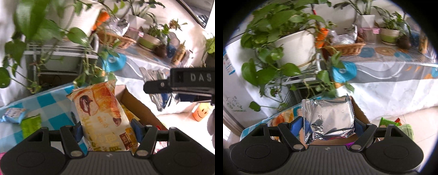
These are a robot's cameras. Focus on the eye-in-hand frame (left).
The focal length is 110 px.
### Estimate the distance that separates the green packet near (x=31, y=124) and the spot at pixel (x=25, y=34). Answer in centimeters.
Roughly 20.6 cm.

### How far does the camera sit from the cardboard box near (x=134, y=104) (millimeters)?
Maybe 351 mm.

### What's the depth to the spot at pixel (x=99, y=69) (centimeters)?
It's 39.9 cm away.

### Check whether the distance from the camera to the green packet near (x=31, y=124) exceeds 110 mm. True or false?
True

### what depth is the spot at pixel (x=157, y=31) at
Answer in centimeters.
Approximately 61.0 cm.

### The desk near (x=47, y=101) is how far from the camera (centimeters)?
32.6 cm.

